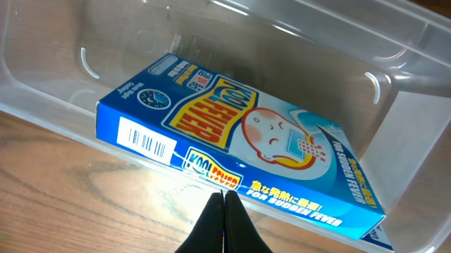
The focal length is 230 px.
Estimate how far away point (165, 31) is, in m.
0.212
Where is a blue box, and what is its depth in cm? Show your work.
Pixel: (182, 116)
Endpoints: (116, 89), (372, 190)
Size in pixels = √((372 - 116)² + (190 - 89)²) = 275 px
Actual size ≈ 16.9 cm
Depth = focal length · actual size / size in pixels = 230 · 16.9 / 275 = 14.1 cm
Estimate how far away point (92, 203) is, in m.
0.256
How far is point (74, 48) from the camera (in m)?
0.219
